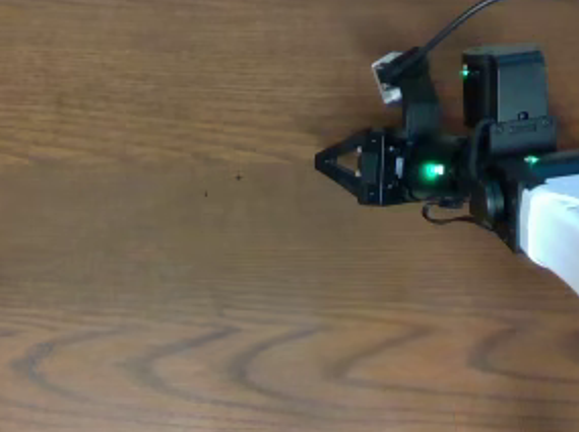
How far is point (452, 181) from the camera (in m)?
0.766
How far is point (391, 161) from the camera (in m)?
0.779
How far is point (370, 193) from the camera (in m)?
0.781
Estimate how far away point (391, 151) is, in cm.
77.7
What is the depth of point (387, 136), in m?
0.770
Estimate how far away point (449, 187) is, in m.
0.763
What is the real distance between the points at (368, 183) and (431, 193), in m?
0.053
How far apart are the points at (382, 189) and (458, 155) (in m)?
0.067
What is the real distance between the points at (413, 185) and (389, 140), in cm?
4.4
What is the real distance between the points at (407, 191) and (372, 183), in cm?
3.6
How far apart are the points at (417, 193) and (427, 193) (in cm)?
1.0
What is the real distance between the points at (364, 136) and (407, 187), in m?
0.062
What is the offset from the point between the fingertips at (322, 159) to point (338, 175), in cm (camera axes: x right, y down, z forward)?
1.2, 1.6, -2.3
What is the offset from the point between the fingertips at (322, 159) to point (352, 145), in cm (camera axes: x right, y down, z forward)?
2.1, -1.0, -4.2
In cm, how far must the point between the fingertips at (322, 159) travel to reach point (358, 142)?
5.7
